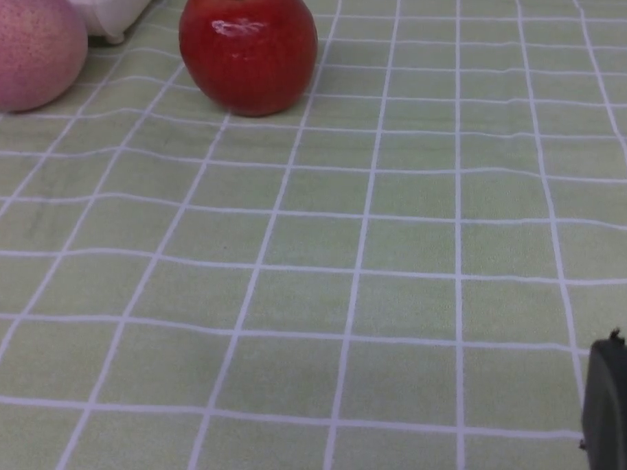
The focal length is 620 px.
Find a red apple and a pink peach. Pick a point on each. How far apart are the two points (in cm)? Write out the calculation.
Red apple: at (249, 42), depth ≈ 34.8 cm
Pink peach: at (13, 41), depth ≈ 35.8 cm
Offset in the image plane ≈ 13.7 cm
Depth offset = 35.8 − 34.8 = 1.0 cm
Distance = √(offset in the image plane² + depth offset²) = √(13.7² + 1.0²) = 13.7 cm
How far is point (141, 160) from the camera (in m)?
0.353
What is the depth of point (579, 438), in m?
0.230
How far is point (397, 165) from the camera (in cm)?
35.3
